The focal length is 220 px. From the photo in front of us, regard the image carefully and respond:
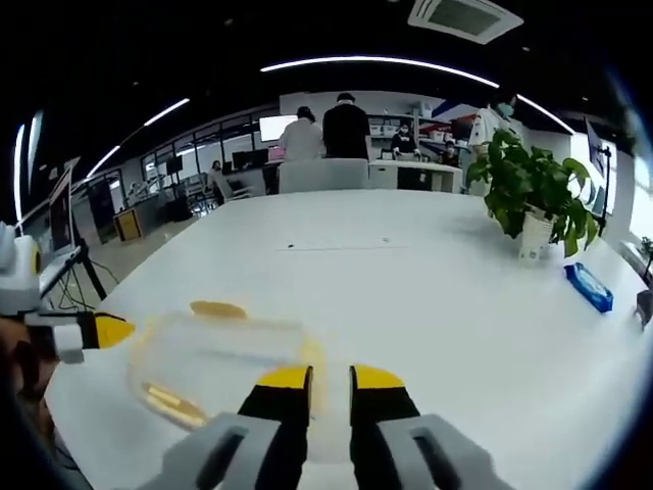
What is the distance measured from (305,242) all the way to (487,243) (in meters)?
0.45

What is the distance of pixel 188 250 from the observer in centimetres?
51.2

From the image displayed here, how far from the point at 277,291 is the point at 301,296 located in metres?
0.04

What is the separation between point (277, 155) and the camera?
271.8 centimetres

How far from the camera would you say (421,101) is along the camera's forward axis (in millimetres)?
3671

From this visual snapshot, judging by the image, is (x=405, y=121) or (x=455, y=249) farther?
(x=405, y=121)

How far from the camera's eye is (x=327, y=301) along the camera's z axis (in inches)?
11.94

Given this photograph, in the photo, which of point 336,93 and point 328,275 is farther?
point 336,93

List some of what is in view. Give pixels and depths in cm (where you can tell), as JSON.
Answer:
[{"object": "potted plant", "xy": [536, 199]}, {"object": "yellow latch", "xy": [313, 364]}, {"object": "container", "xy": [219, 351], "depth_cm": 22.8}, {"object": "blue packet", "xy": [588, 288]}]

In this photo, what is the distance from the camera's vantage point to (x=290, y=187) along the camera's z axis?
3.339 ft

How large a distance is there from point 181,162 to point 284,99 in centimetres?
276.1

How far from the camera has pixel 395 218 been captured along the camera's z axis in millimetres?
591

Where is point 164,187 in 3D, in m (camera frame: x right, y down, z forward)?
(-4.091, -1.873, 3.989)

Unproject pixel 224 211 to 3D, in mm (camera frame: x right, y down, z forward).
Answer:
(-459, -224, 859)

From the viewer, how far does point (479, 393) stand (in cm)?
14.8

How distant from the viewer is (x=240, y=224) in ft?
2.16

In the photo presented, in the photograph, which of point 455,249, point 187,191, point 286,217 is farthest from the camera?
point 187,191

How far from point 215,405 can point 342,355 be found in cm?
15.1
